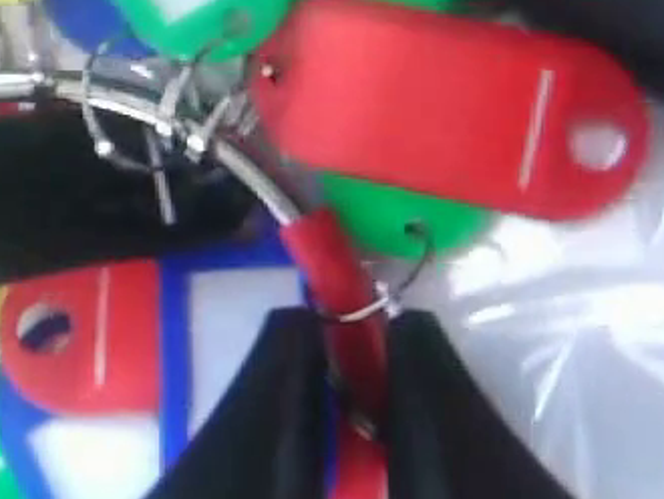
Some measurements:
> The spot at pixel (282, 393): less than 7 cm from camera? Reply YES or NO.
NO
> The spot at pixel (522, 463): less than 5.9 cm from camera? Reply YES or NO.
NO
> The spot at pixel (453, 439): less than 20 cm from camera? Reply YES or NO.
YES
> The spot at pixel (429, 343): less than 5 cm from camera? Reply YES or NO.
NO
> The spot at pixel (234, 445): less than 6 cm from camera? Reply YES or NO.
NO
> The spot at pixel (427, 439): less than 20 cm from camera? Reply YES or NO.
YES
